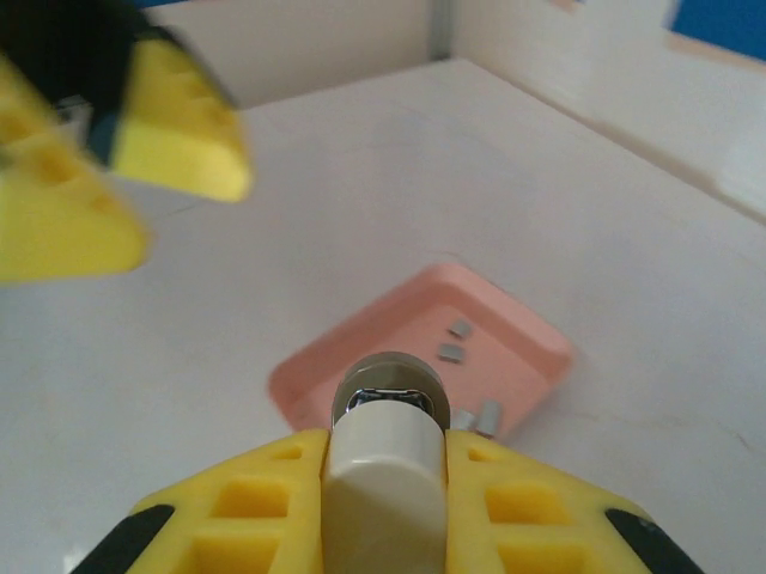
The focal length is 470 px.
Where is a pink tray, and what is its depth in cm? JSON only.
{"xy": [517, 355], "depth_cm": 36.3}
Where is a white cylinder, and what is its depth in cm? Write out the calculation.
Pixel: (384, 489)
Endpoints: (322, 487), (444, 487)
Span in pixels = 444 - 322 = 122 px
Actual span ~ 1.9 cm
Distance = focal length * actual span / span in pixels = 470 * 1.9 / 122 = 7.3 cm
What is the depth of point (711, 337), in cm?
37.3
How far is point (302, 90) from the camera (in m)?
0.777
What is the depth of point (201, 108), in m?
0.173
